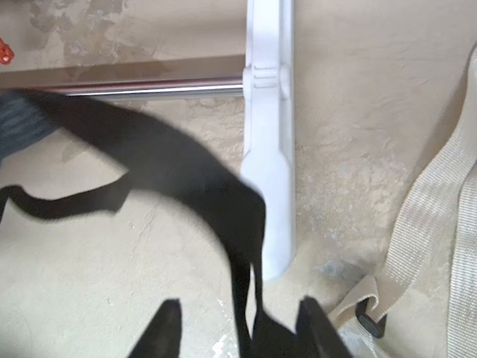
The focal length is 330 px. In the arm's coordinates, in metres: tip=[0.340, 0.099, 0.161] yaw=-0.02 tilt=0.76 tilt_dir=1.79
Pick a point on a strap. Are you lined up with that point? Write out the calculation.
Strap: pixel (458, 191)
Where the gripper would land, going straight down: (282, 275)
Error right in the image: about 0.115 m
Error up in the image: about 0.049 m
Image right, in the arm's axes = (cos(yaw), sin(yaw)) = (cos(-0.02), sin(-0.02)) = (1.000, -0.020)
Image up, in the arm's axes = (-sin(yaw), cos(yaw)) = (0.020, 1.000)
Move = error right * image right + error up * image up = 0.115 * (1.000, -0.020) + 0.049 * (0.020, 1.000) = (0.116, 0.047) m
Target = tip + move = (0.340, 0.099) + (0.116, 0.047) = (0.456, 0.146) m
Length of the move = sqrt(0.116^2 + 0.047^2) = 0.125 m
Lined up (within 0.02 m)? 0.125 >= 0.02, so no
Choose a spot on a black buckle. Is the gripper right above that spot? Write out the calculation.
Black buckle: pixel (377, 328)
Where the gripper would land, going straight down: (282, 275)
Error right in the image: about 0.055 m
Error up in the image: about -0.026 m
Image right, in the arm's axes = (cos(yaw), sin(yaw)) = (cos(-0.02), sin(-0.02)) = (1.000, -0.020)
Image up, in the arm's axes = (-sin(yaw), cos(yaw)) = (0.020, 1.000)
Move = error right * image right + error up * image up = 0.055 * (1.000, -0.020) + (-0.026) * (0.020, 1.000) = (0.054, -0.027) m
Target = tip + move = (0.340, 0.099) + (0.054, -0.027) = (0.394, 0.072) m
Length of the move = sqrt(0.054^2 + (-0.027)^2) = 0.060 m
Lined up (within 0.02 m)? 0.060 >= 0.02, so no
